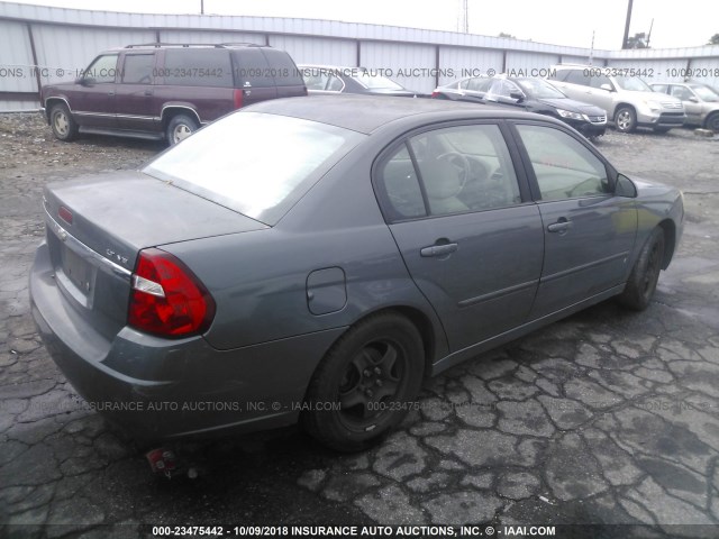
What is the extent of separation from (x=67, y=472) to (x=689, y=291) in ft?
16.2

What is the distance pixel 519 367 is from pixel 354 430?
1401mm

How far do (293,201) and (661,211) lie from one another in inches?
122

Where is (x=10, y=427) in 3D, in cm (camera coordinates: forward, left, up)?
(283, 172, -78)

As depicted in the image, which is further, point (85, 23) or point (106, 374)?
point (85, 23)

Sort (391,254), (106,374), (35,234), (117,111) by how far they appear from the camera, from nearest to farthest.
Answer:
(106,374)
(391,254)
(35,234)
(117,111)

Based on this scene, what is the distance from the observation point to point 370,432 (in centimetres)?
276

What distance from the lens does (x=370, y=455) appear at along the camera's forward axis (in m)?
2.76

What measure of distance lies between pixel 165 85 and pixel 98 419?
822cm

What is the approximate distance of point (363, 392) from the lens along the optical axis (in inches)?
106

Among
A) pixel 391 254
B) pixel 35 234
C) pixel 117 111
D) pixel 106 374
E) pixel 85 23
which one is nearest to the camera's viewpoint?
pixel 106 374

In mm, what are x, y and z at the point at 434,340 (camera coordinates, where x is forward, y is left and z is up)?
(2887, -375, -358)

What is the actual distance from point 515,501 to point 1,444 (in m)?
2.37

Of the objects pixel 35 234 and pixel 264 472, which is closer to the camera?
pixel 264 472

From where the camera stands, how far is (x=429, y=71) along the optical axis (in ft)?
70.5

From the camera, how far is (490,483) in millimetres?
2576

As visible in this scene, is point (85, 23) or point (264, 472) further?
point (85, 23)

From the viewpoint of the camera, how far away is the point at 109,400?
85.7 inches

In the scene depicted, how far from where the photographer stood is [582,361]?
12.3ft

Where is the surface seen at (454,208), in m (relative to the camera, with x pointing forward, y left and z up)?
(2.93, -0.48, 0.31)

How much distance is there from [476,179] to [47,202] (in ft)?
7.36

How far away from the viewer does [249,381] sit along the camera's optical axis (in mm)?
2244

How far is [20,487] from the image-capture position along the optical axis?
2.43 m
